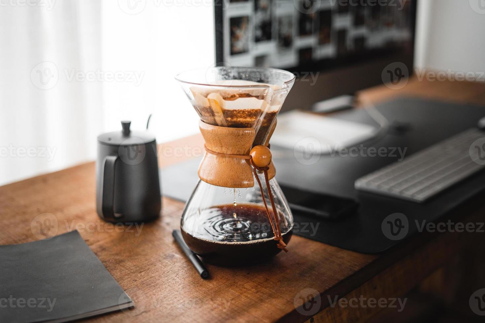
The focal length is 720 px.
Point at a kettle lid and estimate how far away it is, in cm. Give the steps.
Location: (126, 136)
Edges: (97, 137), (154, 136)
Size in pixels = √((154 − 97)² + (137 − 136)²) = 57 px
Physical size ≈ 7.2 cm
Depth = focal length × physical size ÷ size in pixels = 720 × 7.2 ÷ 57 = 90.9 cm
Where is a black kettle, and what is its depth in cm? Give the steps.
Location: (127, 176)
Edges: (125, 121), (129, 221)
Size in pixels = √((129 − 125)² + (221 − 121)²) = 100 px
Physical size ≈ 12.6 cm
Depth = focal length × physical size ÷ size in pixels = 720 × 12.6 ÷ 100 = 90.7 cm
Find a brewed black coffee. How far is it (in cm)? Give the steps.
Location: (235, 234)
Edges: (182, 234), (291, 234)
Size in pixels = 291 − 182 = 109 px
Physical size ≈ 12.1 cm
Depth = focal length × physical size ÷ size in pixels = 720 × 12.1 ÷ 109 = 79.9 cm
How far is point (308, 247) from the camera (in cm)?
86.0
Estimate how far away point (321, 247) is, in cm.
85.7
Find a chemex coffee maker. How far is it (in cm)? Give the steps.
Location: (237, 165)
Edges: (237, 68), (237, 263)
Size in pixels = 263 − 68 = 195 px
Physical size ≈ 21.5 cm
Depth = focal length × physical size ÷ size in pixels = 720 × 21.5 ÷ 195 = 79.4 cm
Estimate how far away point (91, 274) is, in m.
0.792
